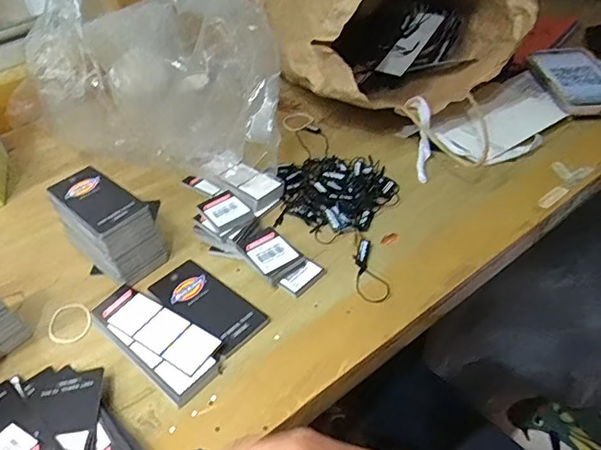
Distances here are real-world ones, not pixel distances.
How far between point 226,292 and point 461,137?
0.313 m

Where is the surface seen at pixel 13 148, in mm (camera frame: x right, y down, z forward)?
(-385, -103, 649)

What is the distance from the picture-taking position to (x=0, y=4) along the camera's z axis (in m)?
0.673

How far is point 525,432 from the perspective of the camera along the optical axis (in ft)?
1.939

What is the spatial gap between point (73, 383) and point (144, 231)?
0.139 meters

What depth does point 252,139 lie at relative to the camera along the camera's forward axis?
1.556ft

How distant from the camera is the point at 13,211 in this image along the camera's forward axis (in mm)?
553

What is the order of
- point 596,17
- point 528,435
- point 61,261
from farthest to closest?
1. point 596,17
2. point 528,435
3. point 61,261

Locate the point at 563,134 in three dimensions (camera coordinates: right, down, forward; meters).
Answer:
(0.289, -0.100, 0.560)

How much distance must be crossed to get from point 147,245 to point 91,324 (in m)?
0.081

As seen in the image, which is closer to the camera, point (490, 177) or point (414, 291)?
point (414, 291)

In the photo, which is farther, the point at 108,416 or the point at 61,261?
the point at 61,261

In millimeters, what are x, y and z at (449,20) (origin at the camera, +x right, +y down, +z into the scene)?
(202, -279, 685)

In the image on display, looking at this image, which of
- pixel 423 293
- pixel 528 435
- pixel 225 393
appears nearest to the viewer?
pixel 225 393

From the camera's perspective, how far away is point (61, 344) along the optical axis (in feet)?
1.307

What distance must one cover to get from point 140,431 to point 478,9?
0.607 metres

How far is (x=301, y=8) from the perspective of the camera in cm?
58.5

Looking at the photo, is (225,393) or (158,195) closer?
(225,393)

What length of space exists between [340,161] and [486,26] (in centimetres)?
26.6

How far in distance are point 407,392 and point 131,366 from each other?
31.4 centimetres

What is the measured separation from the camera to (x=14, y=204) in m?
0.563

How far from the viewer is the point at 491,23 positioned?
0.604 metres

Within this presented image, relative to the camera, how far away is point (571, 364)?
0.927 m
